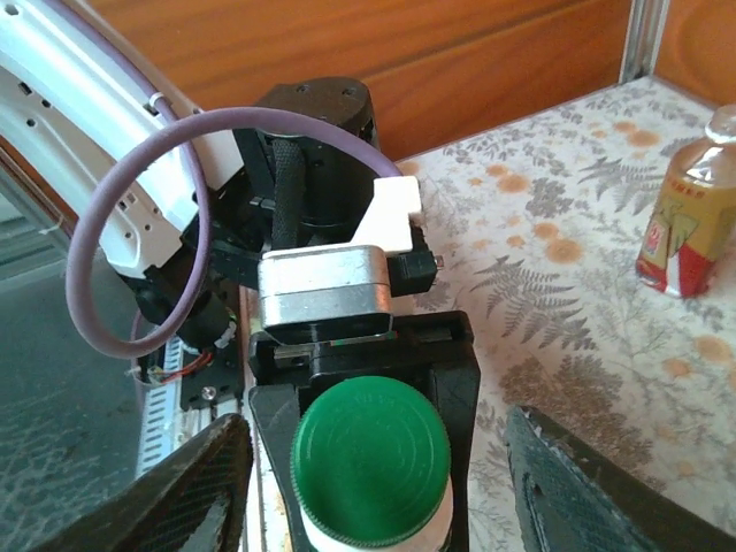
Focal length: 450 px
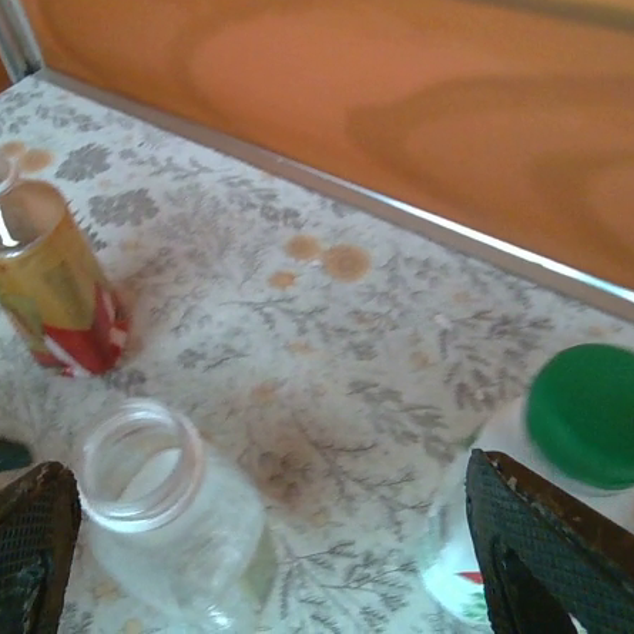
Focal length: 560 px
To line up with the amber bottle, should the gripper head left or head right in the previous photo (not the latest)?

right

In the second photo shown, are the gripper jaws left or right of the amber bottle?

right

